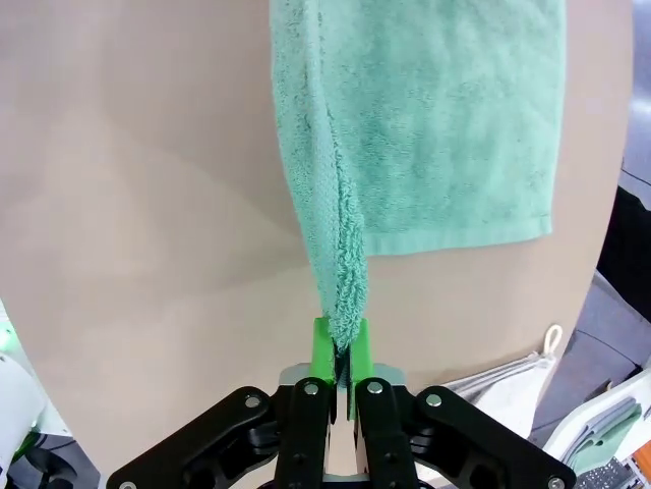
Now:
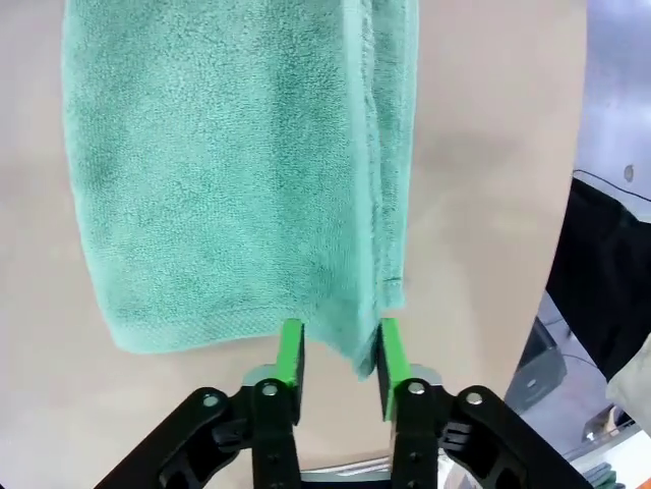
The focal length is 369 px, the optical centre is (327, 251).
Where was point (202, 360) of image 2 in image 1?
[425, 274]
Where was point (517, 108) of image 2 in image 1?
[600, 112]
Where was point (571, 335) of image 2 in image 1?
hidden
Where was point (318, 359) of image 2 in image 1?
[495, 270]
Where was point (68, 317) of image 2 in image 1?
hidden
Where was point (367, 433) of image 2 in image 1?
[505, 337]
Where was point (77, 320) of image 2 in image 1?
hidden
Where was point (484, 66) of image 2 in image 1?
[588, 88]
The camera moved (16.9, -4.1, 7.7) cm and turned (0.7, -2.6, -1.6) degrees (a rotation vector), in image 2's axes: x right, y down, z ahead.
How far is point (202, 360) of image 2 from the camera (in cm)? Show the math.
In image 1: (425, 274)
Lens distortion: too large to triangulate
Estimated depth ≈ 21.1 cm
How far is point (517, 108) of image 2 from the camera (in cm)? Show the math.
In image 1: (600, 112)
Lens distortion: too large to triangulate
Estimated depth ≈ 17.4 cm
